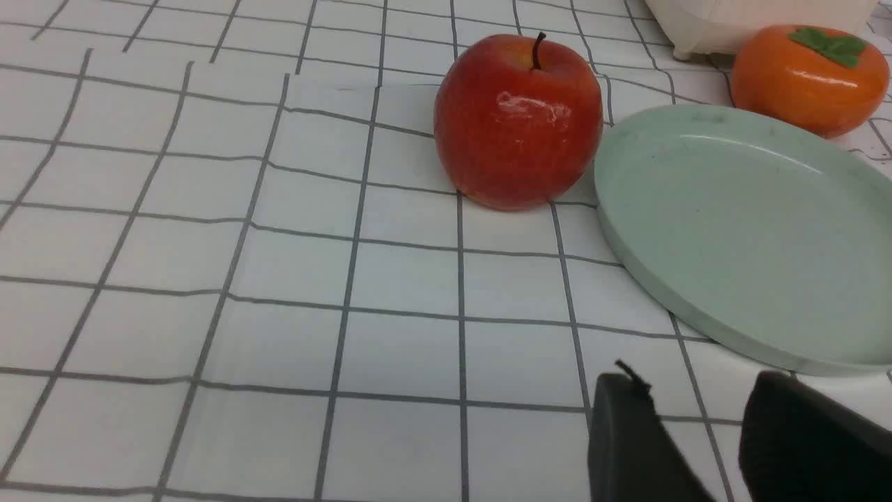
Grasp planning: width of the apple? [meters] Round it. Leave out the unit. Answer: 0.08
Work out which of the plate and the apple is closer to the camera. Answer: apple
What's the camera's distance to the table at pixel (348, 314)? [meters] Round it. Leave out the unit. Answer: 0.25
